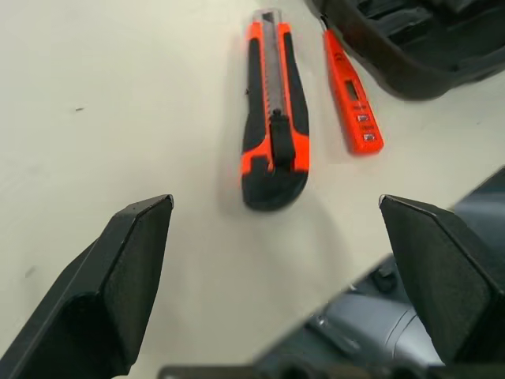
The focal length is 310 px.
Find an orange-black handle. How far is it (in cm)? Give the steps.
Location: (365, 140)
Endpoints: (334, 96), (362, 88)
Span in pixels = √((362 - 334)² + (96 - 88)²) = 29 px
Physical span ≈ 1.8 cm
Distance = focal length × physical span / span in pixels = 310 × 1.8 / 29 = 19.2 cm
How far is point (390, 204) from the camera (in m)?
0.100
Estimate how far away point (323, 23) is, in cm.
21.7
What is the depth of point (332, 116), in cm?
19.1
